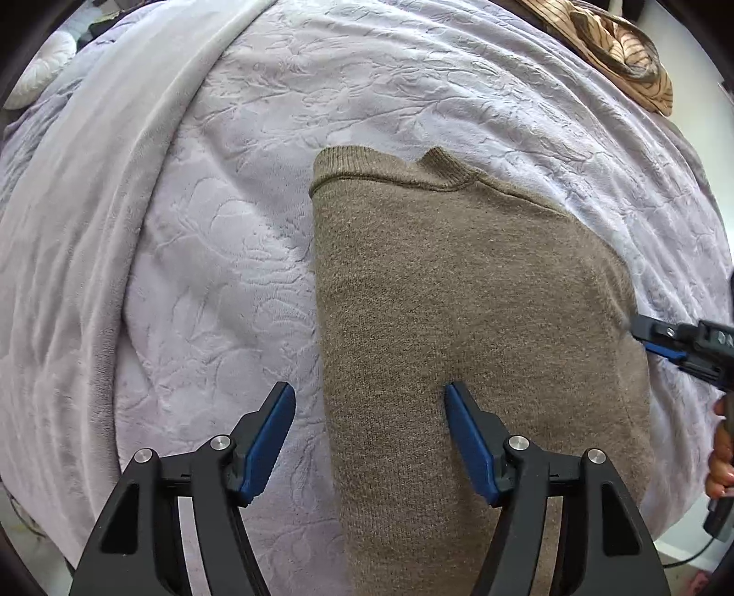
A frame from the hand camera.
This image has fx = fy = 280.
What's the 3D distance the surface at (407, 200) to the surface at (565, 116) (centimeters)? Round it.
27 cm
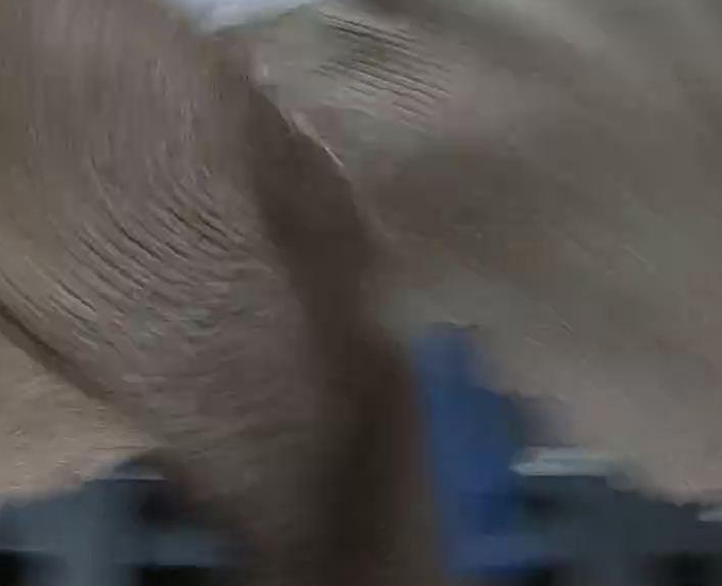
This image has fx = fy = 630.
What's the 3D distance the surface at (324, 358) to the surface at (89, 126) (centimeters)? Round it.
12 cm
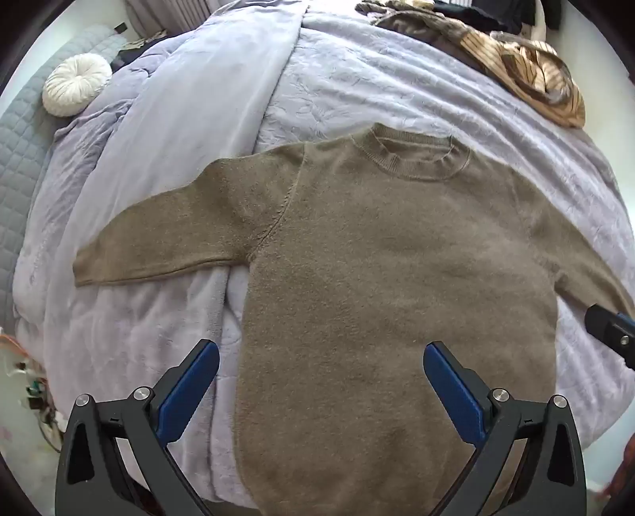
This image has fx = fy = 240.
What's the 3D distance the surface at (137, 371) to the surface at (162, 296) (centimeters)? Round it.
11 cm
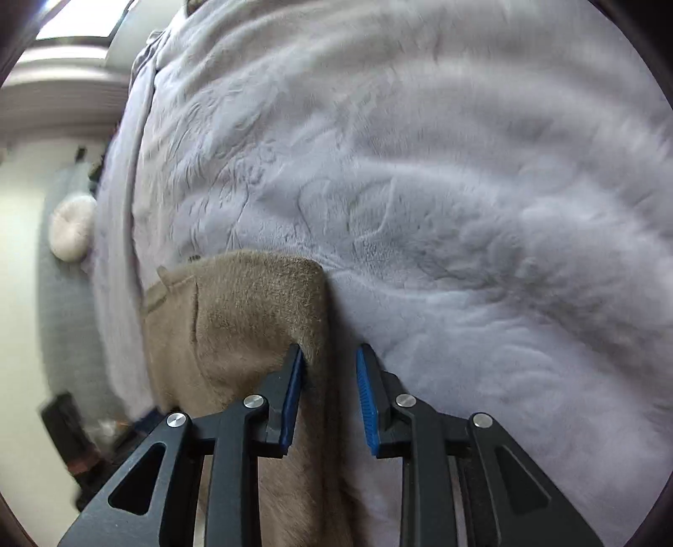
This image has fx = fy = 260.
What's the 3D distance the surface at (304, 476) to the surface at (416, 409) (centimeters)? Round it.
7 cm
